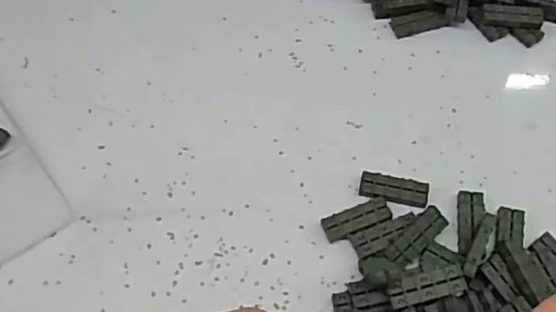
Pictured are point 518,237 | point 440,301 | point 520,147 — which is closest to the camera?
point 440,301

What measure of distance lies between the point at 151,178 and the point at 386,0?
0.167 metres

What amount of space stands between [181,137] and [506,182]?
0.533ft

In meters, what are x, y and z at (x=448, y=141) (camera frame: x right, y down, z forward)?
(0.086, -0.007, 0.300)

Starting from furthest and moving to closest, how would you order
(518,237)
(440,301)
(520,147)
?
(520,147)
(518,237)
(440,301)

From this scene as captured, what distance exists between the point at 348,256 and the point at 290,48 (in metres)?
0.128

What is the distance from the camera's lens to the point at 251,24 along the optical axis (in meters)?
0.346

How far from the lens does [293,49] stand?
0.335m

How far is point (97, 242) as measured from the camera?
0.276 meters

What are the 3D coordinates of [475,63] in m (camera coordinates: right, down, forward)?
(0.109, -0.051, 0.327)

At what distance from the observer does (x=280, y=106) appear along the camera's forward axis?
0.314m

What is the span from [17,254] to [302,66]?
0.173 metres

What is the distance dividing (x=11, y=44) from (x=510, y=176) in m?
0.281

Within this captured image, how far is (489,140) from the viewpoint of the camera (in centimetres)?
30.0

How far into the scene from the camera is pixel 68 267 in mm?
271

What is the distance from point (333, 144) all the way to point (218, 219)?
0.228 feet

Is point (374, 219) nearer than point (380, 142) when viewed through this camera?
Yes

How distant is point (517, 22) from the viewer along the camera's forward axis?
328 millimetres

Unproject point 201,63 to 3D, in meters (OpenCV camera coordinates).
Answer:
(-0.043, -0.052, 0.331)

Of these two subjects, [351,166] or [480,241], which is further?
[351,166]

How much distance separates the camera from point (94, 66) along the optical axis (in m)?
0.332

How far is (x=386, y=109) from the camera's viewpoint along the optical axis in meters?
0.312

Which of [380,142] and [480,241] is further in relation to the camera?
[380,142]
